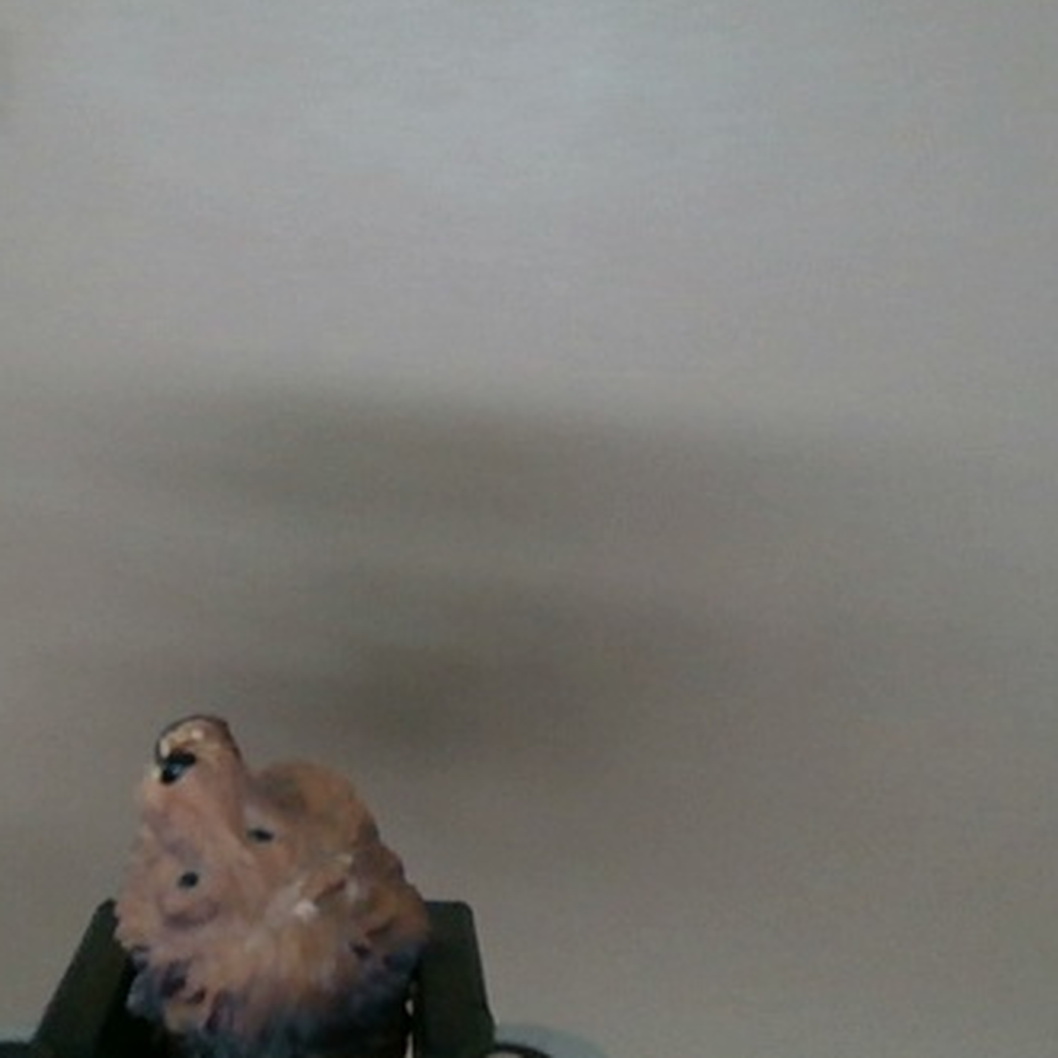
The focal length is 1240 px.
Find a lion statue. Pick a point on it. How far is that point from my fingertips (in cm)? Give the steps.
Where the fingertips would meet: pixel (280, 974), depth ≈ 16.4 cm
Lion statue: pixel (263, 893), depth ≈ 12.9 cm
Ahead = object depth − fingertip depth = 12.9 − 16.4 = -3.5 cm
Right of the fingertips ≈ 0.0 cm
Down from the fingertips ≈ -2.2 cm
Total distance = √(ahead² + right² + down²) = √((-3.5)² + 0.0² + (-2.2)²) = 4.1 cm
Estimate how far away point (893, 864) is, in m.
0.400
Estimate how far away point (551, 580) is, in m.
0.387
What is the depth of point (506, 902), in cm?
41.2
